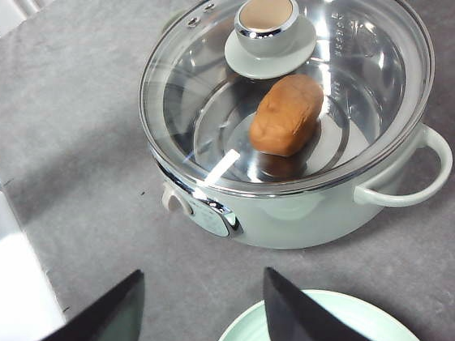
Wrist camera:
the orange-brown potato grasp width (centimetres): 5.9
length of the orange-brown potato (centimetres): 8.3
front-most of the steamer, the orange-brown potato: steamer
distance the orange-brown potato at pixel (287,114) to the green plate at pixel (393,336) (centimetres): 21.0
